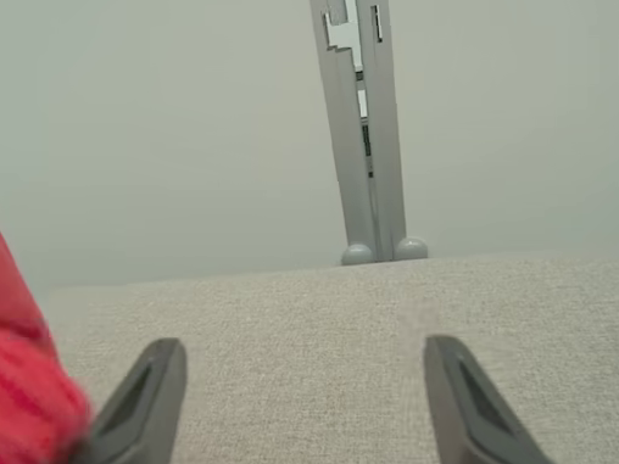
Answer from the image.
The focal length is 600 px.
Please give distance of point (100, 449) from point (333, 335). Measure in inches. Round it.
10 inches
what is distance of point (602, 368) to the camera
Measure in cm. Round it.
27 centimeters
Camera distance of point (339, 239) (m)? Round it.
0.73 meters
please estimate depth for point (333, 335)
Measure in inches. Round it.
13 inches
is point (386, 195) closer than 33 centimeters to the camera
no
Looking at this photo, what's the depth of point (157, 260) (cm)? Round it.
77 centimeters
